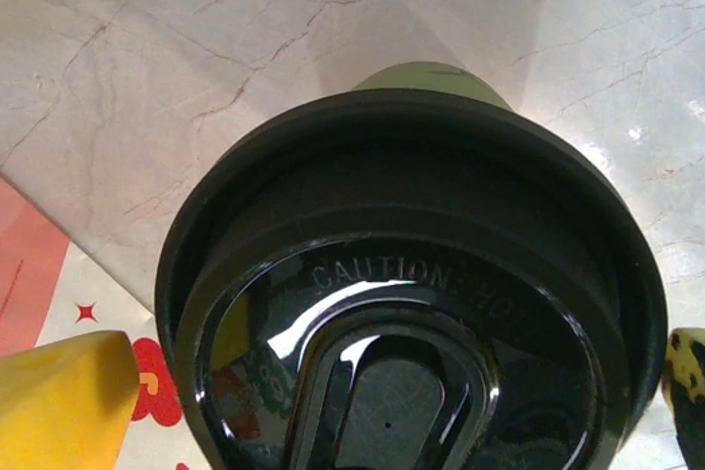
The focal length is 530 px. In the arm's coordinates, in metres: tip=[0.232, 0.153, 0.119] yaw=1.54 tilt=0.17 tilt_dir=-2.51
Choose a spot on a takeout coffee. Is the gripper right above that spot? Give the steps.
Takeout coffee: pixel (409, 277)
Going straight down, the gripper lands at: (398, 357)
Error right in the picture ≈ 0.002 m
Error up in the picture ≈ 0.021 m
Picture right, in the arm's axes = (cos(yaw), sin(yaw)) = (cos(1.54), sin(1.54)) = (0.031, 1.000)
Picture up, in the arm's axes = (-sin(yaw), cos(yaw)) = (-1.000, 0.031)
Move = error right × picture right + error up × picture up = 0.002 × (0.031, 1.000) + 0.021 × (-1.000, 0.031) = (-0.021, 0.003) m
Goal = tip + move = (0.232, 0.153) + (-0.021, 0.003) = (0.211, 0.156) m
Distance to move = √((-0.021)² + 0.003²) = 0.021 m
Lined up (within 0.02 m)? 0.021 ≥ 0.02, so no
